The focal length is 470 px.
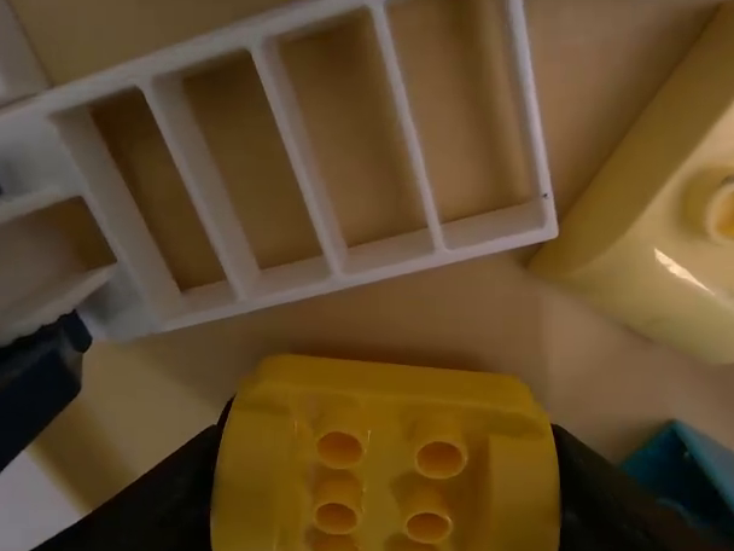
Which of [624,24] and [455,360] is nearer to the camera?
[624,24]

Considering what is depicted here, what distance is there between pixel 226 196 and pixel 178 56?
0.02 meters

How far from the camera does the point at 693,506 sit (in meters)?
0.08

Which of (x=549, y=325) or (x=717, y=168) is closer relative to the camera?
(x=717, y=168)

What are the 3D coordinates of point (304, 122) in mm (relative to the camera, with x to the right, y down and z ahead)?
(-10, -25, 77)

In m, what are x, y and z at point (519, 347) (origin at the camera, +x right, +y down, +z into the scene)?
(0.030, 0.014, 0.090)

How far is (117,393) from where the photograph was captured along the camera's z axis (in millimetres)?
104

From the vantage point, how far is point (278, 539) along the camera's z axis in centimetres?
7.2

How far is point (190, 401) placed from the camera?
10.3 cm

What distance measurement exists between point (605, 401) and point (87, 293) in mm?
98

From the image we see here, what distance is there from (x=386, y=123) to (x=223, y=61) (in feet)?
0.09

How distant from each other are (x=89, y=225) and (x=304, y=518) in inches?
2.46

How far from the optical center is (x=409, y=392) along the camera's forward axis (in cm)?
7.6

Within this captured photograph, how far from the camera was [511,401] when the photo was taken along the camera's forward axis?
0.08 meters

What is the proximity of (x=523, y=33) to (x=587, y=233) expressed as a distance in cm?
2.9

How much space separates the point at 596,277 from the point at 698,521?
0.05m

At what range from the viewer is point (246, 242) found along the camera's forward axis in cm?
8.5

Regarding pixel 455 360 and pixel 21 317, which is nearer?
pixel 21 317

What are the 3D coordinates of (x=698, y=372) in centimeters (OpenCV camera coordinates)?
(6.4, 1.9, 8.9)

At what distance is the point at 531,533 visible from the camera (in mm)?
70

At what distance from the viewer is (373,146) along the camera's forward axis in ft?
0.25
